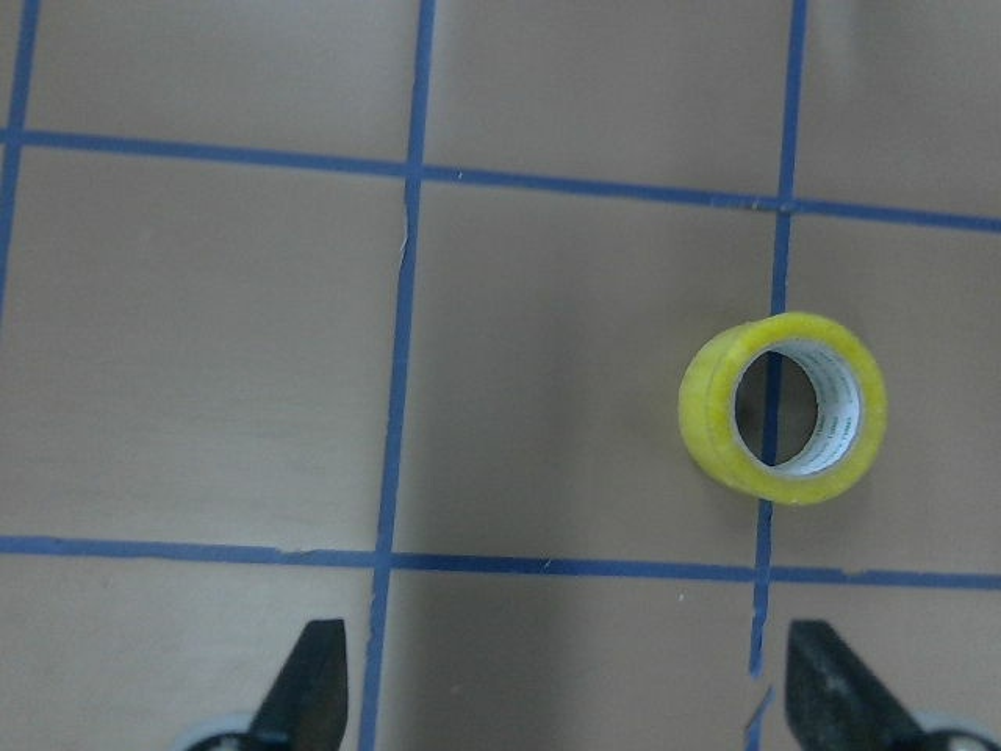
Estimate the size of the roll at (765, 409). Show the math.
Actual size ≈ 10.7 cm
Edge pixels: (679, 409), (887, 409)
Size in the image = 887 - 679 = 208 px
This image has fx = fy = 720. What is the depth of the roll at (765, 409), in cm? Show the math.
Distance = focal length · actual size / size in the image = 720 · 10.7 / 208 = 37.0 cm
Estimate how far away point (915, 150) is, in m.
0.410
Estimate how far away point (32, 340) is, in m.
0.354
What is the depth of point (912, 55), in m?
0.413
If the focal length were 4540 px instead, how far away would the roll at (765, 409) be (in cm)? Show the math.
Distance = focal length · actual size / size in the image = 4540 · 10.7 / 208 = 233.5 cm
